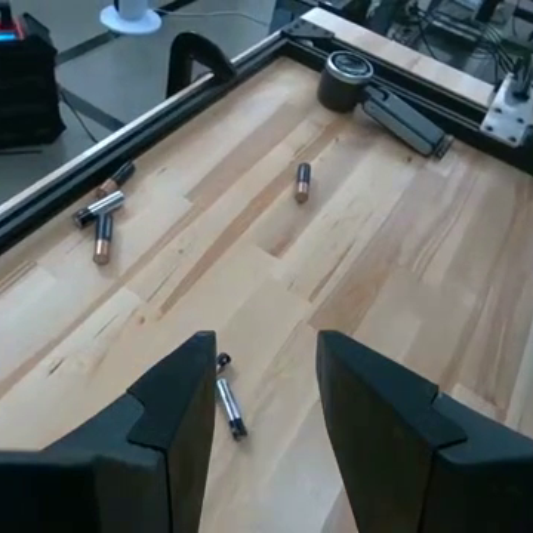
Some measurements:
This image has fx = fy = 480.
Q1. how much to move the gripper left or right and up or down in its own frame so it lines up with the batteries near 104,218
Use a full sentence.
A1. The sideways and vertical offset from the gripper's axis to the batteries near 104,218 is 123 mm left and 47 mm down.

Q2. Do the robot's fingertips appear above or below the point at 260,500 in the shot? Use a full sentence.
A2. The robot's fingertips appear above the point at 260,500 in the shot.

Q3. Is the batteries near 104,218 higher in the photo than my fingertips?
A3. Yes.

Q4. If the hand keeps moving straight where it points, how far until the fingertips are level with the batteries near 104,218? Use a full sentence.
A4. The remaining forward travel before the fingers are even with the batteries near 104,218 is 321 mm.

